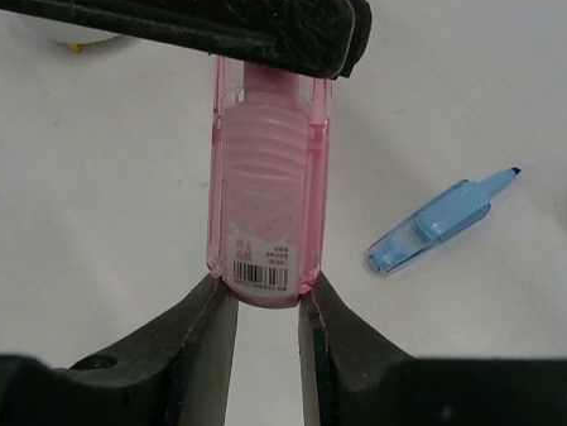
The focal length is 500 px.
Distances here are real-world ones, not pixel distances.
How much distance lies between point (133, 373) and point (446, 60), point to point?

The distance is about 364 millimeters.

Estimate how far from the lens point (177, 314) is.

99 millimeters.

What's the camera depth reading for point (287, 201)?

It's roughly 116 millimeters from the lens.

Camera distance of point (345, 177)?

342 millimeters or so.

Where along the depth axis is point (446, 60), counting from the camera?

The camera is 371 millimeters from point (446, 60).

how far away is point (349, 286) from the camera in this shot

310 millimeters, roughly.

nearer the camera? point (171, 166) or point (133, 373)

Pretty sure it's point (133, 373).

